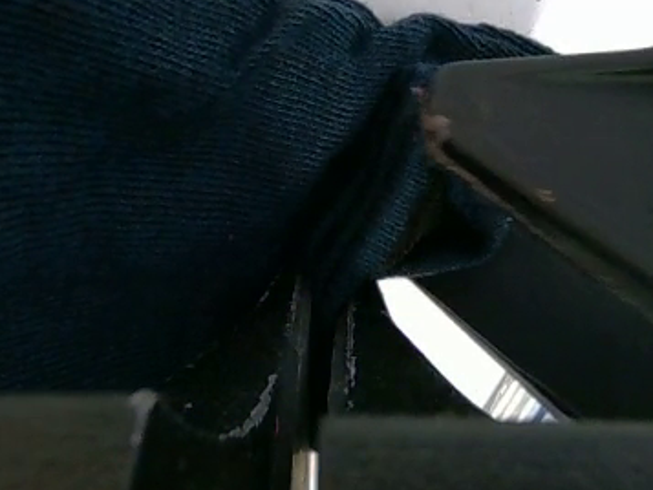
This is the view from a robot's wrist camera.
* **the surface at 266,381 depth:** 9 cm
* **measured depth of the dark sock at 55,149:** 9 cm
* **sensor-to-surface at 617,441 distance:** 3 cm
* **viewer distance to the surface at 350,359:** 9 cm
* **the surface at 390,394 distance from lens:** 8 cm
* **which nearer the surface at 454,313 vs the surface at 522,117:** the surface at 522,117
* **straight-line distance the surface at 454,313 to the dark sock at 55,149:** 8 cm
* **real distance the surface at 390,394 to the surface at 591,300:** 8 cm
